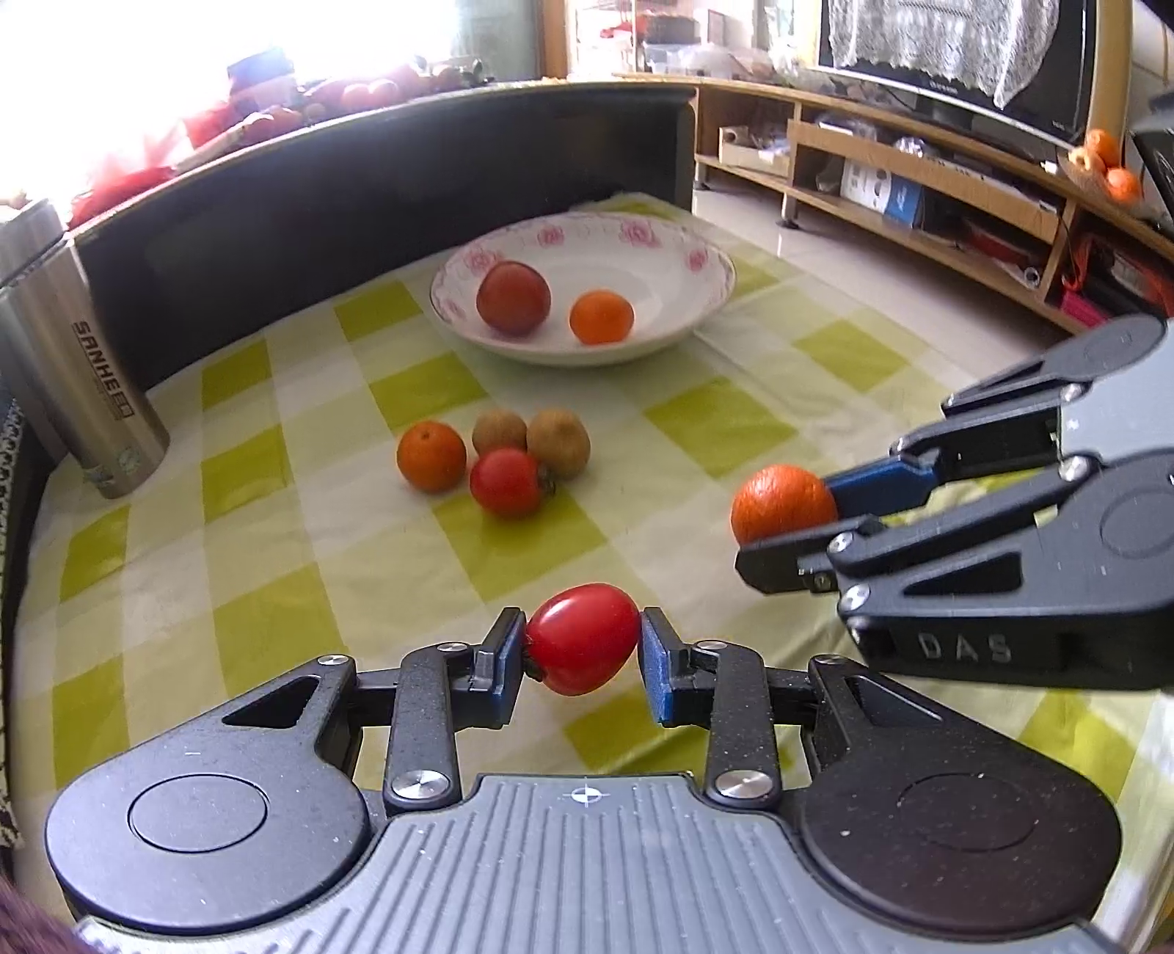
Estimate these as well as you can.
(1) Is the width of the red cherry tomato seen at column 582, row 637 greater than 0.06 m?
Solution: no
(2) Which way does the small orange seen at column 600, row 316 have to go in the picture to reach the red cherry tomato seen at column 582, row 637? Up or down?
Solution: down
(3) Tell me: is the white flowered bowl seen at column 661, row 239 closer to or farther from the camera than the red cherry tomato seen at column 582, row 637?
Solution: farther
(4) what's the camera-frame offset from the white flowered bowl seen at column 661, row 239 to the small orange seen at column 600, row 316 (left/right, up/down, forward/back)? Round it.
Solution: left: 0.05 m / down: 0.09 m / back: 0.07 m
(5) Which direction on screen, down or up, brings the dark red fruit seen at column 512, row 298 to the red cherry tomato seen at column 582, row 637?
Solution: down
